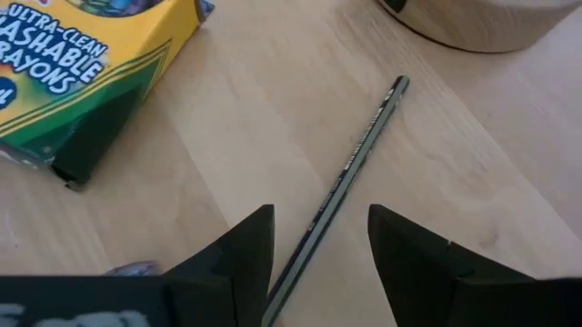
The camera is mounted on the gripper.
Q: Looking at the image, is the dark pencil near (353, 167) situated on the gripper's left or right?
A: right
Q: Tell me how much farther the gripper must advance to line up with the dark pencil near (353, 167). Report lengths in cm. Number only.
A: 3.5
